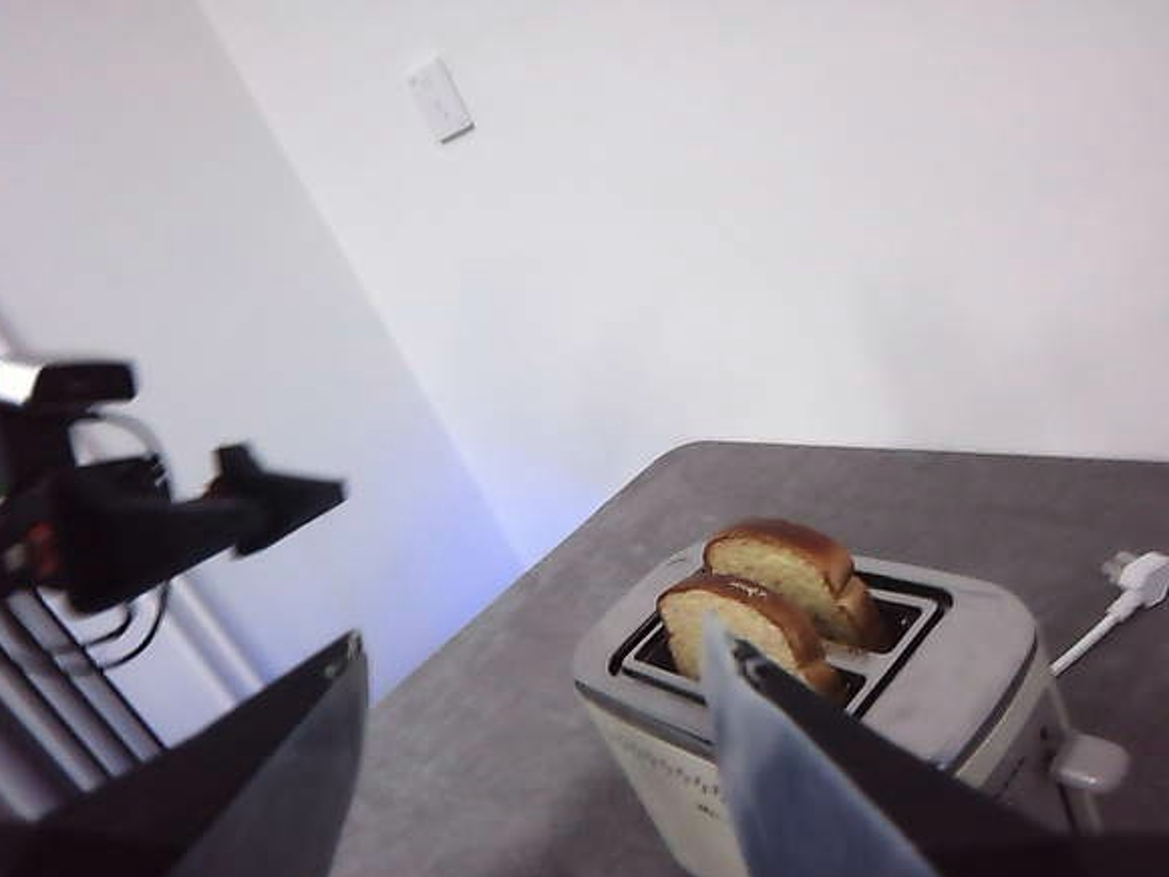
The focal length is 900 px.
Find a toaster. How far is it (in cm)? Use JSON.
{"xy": [960, 692], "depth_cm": 41.2}
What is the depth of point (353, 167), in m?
1.483
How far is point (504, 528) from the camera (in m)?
1.840
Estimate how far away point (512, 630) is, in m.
1.000
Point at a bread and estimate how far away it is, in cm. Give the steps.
Location: (795, 562)
Opposite edges: (726, 529), (880, 617)
Apparent size = √((880 - 726)² + (617 - 529)²) = 177 px
Physical size ≈ 9.7 cm
Depth = focal length · physical size / apparent size = 900 · 9.7 / 177 = 49.3 cm
